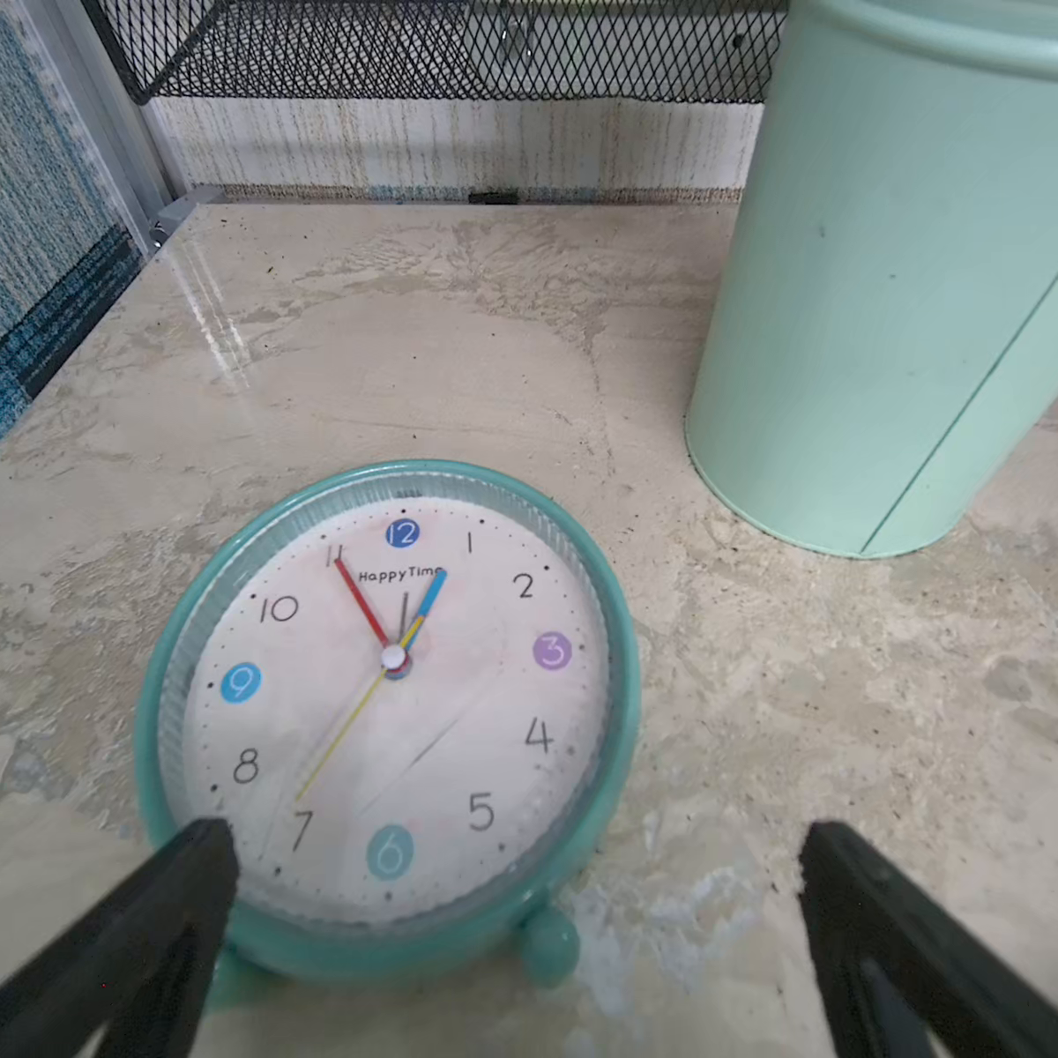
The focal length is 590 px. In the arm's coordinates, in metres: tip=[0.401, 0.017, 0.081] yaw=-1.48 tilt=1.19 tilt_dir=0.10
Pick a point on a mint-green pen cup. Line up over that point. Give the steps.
Mint-green pen cup: pixel (1000, 152)
Spot straight below the gripper: (527, 882)
Offset right in the image ≈ 0.092 m
Offset up in the image ≈ 0.095 m
Image right, in the arm's axes = (cos(yaw), sin(yaw)) = (cos(-1.48), sin(-1.48)) = (0.091, -0.996)
Image up, in the arm's axes = (-sin(yaw), cos(yaw)) = (0.996, 0.091)
Move = offset right × image right + offset up × image up = 0.092 × (0.091, -0.996) + 0.095 × (0.996, 0.091) = (0.103, -0.083) m
Target = tip + move = (0.401, 0.017) + (0.103, -0.083) = (0.504, -0.066) m
Distance to move = √(0.103² + (-0.083)²) = 0.132 m
Lined up already (within 0.02 m)? 0.132 ≥ 0.02, so no
